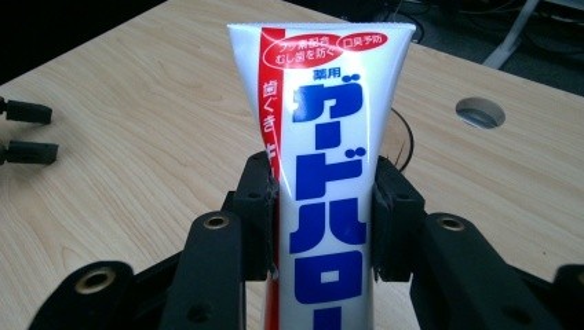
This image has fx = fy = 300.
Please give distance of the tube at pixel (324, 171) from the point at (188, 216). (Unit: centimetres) 22.4 centimeters
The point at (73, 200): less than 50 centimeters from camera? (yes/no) Yes
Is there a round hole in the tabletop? Yes, on the right side.
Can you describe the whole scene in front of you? My black gripper is holding a white tube with red and blue Japanese lettering upright in the middle of the view. Behind it is a light wooden table with a round hole in it, and at the left edge are the tips of some other black parts. Dark floor and some furniture legs show beyond the table.
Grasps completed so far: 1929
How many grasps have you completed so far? 1929 grasps
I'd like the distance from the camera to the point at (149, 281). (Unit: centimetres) 6.4 centimeters
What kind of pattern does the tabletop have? The tabletop has a light wood-grain pattern.
